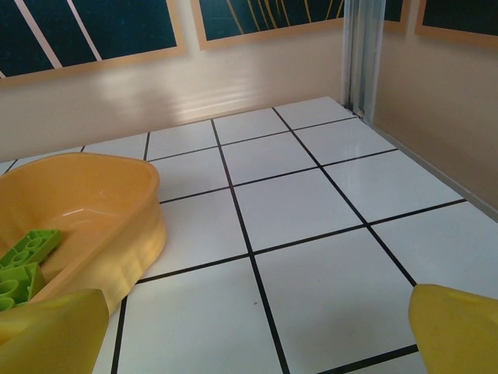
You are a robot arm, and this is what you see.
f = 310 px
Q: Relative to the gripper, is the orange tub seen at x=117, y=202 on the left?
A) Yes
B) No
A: A)
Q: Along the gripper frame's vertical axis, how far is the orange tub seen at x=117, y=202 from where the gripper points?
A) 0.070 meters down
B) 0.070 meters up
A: A)
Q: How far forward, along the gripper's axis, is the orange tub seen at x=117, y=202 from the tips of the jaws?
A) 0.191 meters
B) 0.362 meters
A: A)
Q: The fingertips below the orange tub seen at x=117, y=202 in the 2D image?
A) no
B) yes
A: B)
